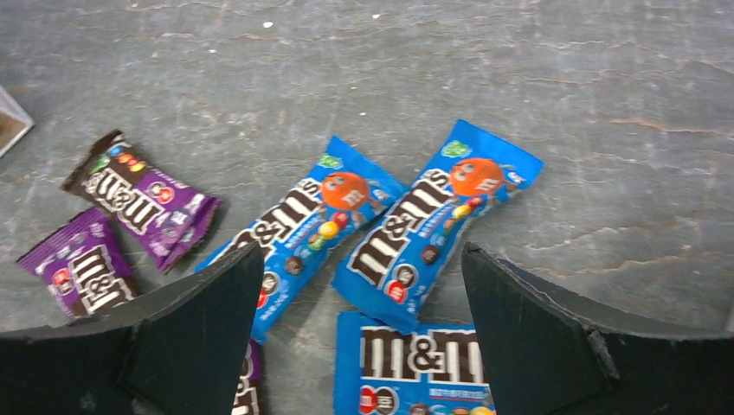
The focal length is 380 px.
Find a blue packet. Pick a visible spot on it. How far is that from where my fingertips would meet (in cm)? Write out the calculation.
Where the fingertips would meet: pixel (361, 250), depth ~ 15.0 cm
Blue packet: pixel (480, 169), depth ~ 22.8 cm
Forward = object depth - fingertip depth = 22.8 - 15.0 = 7.8 cm
Right of the fingertips ~ 7.2 cm
Down from the fingertips ~ -4.1 cm
Straight-line distance = sqrt(forward**2 + right**2 + down**2) = sqrt(7.8**2 + 7.2**2 + (-4.1)**2) = 11.4 cm
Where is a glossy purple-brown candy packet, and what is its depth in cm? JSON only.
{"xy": [161, 209], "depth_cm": 26.0}
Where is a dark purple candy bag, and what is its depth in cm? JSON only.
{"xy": [74, 259], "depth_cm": 25.3}
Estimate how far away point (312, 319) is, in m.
0.234
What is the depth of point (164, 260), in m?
0.253
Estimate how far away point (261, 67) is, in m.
0.314
